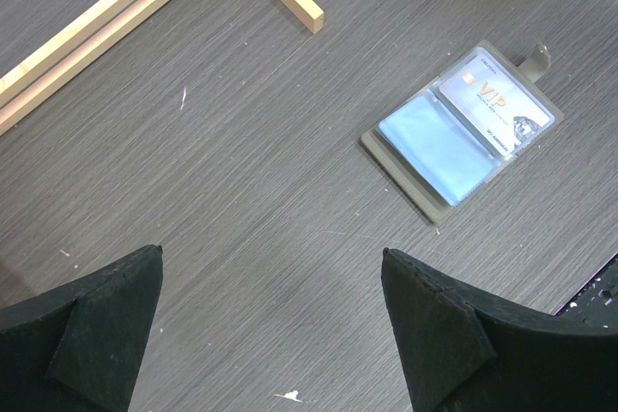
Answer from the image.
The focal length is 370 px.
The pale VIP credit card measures 0.05 meters across.
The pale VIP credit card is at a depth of 0.33 meters.
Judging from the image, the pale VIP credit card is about 0.09 meters long.
